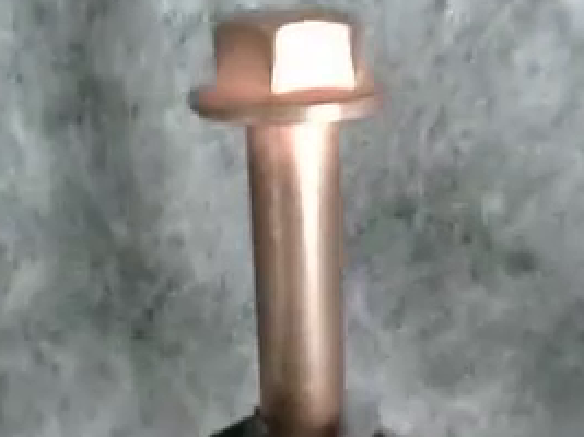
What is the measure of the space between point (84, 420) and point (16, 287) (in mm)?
22

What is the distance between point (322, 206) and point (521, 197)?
49 mm

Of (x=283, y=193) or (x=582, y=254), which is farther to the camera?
(x=582, y=254)

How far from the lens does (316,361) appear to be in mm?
107

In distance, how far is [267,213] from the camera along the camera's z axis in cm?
10.5

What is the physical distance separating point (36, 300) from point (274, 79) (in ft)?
0.204

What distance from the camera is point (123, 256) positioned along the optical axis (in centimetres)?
14.5

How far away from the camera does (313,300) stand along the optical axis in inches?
4.15

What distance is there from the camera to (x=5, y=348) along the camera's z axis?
14.6 cm

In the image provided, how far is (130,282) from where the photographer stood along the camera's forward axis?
5.70 inches

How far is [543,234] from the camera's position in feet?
0.471

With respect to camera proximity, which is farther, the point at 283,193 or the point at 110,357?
the point at 110,357

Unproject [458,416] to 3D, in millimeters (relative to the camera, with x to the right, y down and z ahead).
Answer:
(25, 30, 145)

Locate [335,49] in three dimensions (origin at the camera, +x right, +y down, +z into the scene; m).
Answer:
(0.005, -0.017, 0.103)

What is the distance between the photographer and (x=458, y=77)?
0.468 feet

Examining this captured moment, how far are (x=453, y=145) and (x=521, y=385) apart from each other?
37mm

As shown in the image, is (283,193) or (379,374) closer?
(283,193)

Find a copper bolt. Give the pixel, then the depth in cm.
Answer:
(296, 250), 10.4 cm
